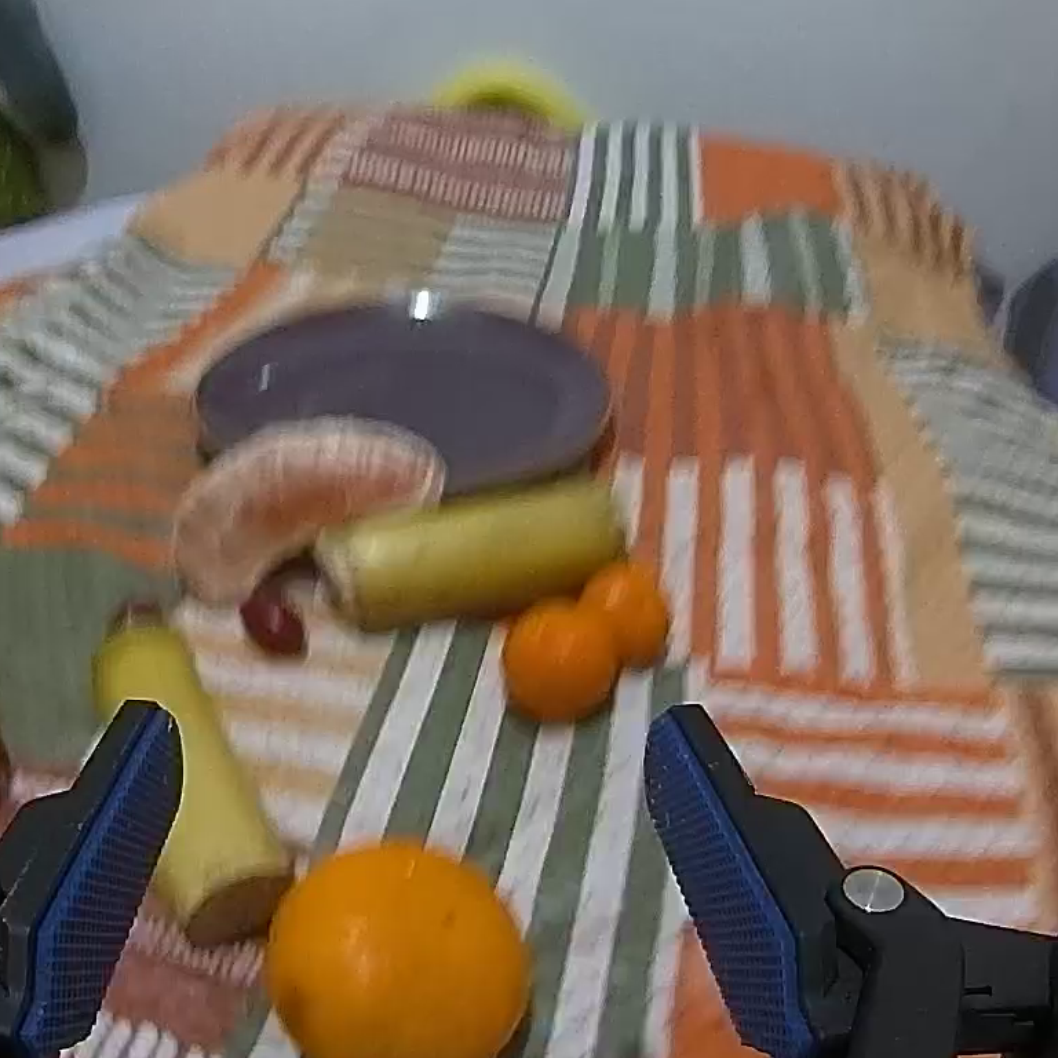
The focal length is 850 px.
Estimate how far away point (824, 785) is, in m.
0.233
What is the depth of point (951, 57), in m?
1.043
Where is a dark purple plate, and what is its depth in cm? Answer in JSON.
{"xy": [504, 397], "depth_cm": 40.1}
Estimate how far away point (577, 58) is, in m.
1.264
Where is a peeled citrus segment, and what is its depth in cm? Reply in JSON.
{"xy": [291, 484], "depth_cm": 30.3}
